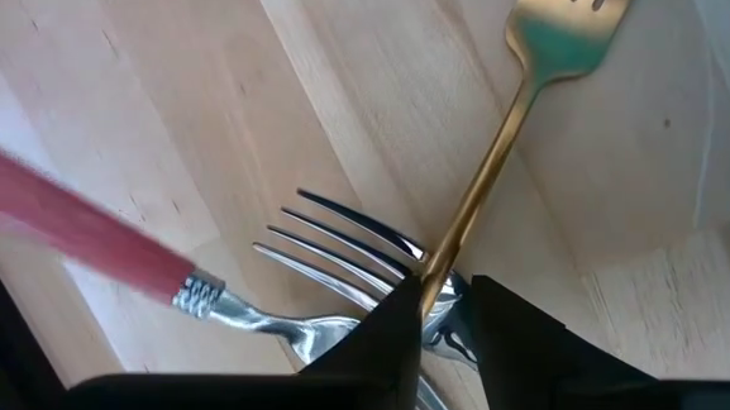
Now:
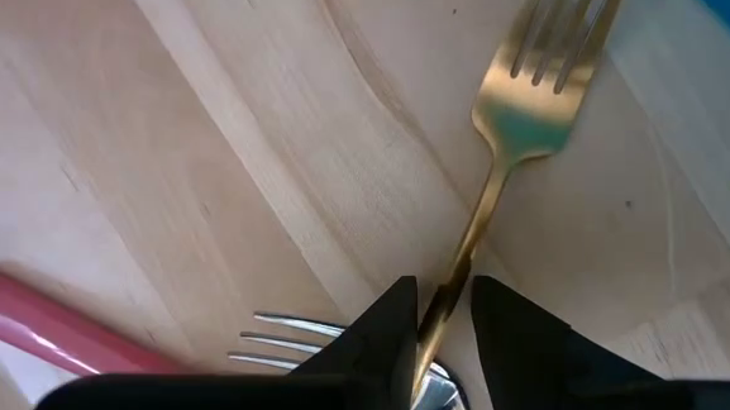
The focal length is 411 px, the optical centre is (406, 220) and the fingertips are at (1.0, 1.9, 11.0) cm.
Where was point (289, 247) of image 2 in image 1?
[317, 131]
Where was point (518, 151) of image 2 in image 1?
[548, 70]
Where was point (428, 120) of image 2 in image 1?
[470, 18]
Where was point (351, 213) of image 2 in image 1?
[383, 103]
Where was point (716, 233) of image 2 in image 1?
out of view
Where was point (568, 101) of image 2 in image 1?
[608, 16]
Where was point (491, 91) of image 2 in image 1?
[526, 5]
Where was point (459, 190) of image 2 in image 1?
[495, 90]
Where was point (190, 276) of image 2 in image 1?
[219, 152]
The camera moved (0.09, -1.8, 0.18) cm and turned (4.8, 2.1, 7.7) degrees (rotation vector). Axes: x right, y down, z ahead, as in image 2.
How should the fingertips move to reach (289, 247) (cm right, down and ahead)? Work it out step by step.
Match in image 1: (317, 131)
Lens distortion: small
With the camera's turn undone = (317, 131) rotated by (-4.8, -2.1, -7.7) degrees = (294, 179)
Disparity in y = 179 - 247 = -68 px
Pixels from centre = 179 - 220 = -41 px
Depth = (focal length · move down - pixels from centre · move ahead) / disparity = (411 · (-1.8) - (-41) · 0.18) / (-68) = (-739.8 - (-7.38)) / (-68) = -732.42 / (-68) = 10.8 cm
Right of the camera = (x - centre x) · depth / focal length = (289 - 406) · 10.8 / 411 = -3.1 cm
Down from the camera = (y - centre y) · depth / focal length = (247 - 220) · 10.8 / 411 = 0.7 cm
Offset = (right, down, depth) - fingertips = (-3.1, 0.7, 10.8) - (1.0, 1.9, 11.0) = (-4.1, -1.2, -0.2) cm
Is that point where the fingertips would close? maybe
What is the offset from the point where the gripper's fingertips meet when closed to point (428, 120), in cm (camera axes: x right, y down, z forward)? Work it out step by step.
Match in image 1: (470, 18)
Lens distortion: small
With the camera's turn undone = (470, 18) rotated by (-4.8, -2.1, -7.7) degrees = (428, 54)
Disparity in y = 54 - 120 = -66 px
Pixels from centre = 54 - 220 = -166 px
Depth = (focal length · move down - pixels from centre · move ahead) / disparity = (411 · (-1.8) - (-166) · 0.18) / (-66) = (-739.8 - (-29.88)) / (-66) = -709.92 / (-66) = 10.8 cm
Right of the camera = (x - centre x) · depth / focal length = (428 - 406) · 10.8 / 411 = 0.6 cm
Down from the camera = (y - centre y) · depth / focal length = (120 - 220) · 10.8 / 411 = -2.6 cm
Offset = (right, down, depth) - fingertips = (0.6, -2.6, 10.8) - (1.0, 1.9, 11.0) = (-0.4, -4.5, -0.2) cm
Is that point where the fingertips would close? no
